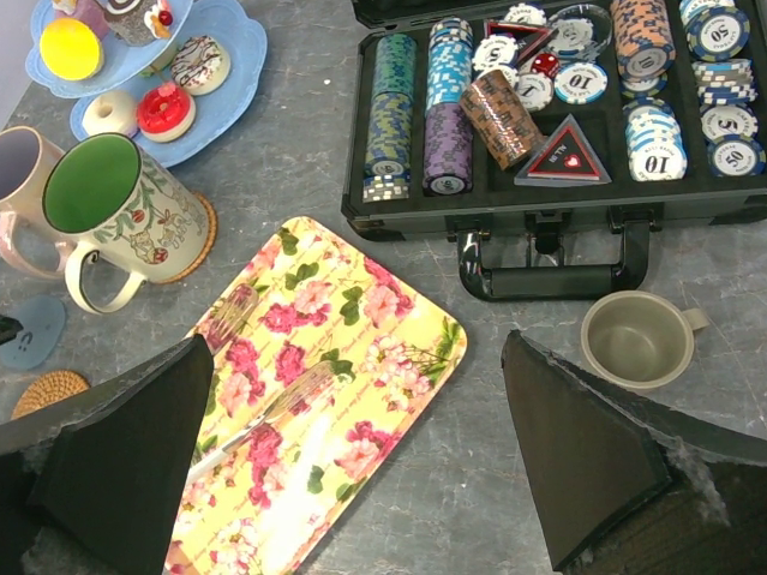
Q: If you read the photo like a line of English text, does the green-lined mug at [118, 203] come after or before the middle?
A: Before
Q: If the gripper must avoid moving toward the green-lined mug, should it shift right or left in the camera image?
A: Right
